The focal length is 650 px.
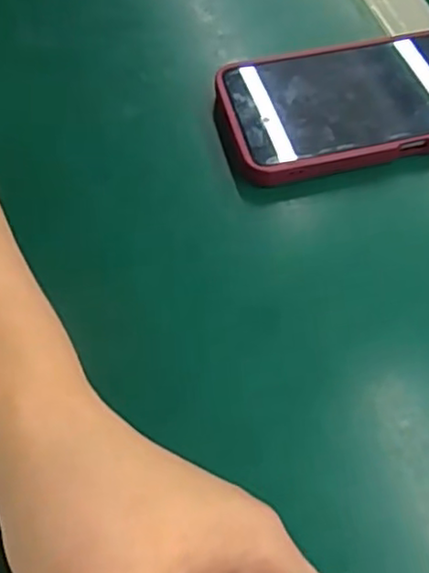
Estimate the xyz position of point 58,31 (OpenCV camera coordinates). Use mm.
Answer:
(-95, -156, 397)

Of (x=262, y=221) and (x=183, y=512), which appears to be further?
(x=262, y=221)

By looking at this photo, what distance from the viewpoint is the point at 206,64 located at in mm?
379

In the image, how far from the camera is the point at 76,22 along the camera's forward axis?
0.398 m

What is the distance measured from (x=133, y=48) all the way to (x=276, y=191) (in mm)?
130

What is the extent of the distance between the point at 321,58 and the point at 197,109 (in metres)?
0.077

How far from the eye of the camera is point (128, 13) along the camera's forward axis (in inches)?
15.85

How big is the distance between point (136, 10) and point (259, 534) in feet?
1.072

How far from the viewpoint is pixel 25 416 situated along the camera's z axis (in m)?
0.204

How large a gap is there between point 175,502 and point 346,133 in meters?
0.224

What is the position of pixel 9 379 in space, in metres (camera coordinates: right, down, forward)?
(-0.063, 0.028, 0.211)

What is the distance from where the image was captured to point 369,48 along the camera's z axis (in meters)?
0.364

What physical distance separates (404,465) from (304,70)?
0.710 ft

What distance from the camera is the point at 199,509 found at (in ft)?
0.632

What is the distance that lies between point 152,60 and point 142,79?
16 millimetres

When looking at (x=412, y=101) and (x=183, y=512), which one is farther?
(x=412, y=101)

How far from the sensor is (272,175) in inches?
12.95

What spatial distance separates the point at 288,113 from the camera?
34.8cm

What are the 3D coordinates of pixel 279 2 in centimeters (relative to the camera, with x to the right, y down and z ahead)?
(4.2, -18.5, 41.1)

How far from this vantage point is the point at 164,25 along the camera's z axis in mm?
397
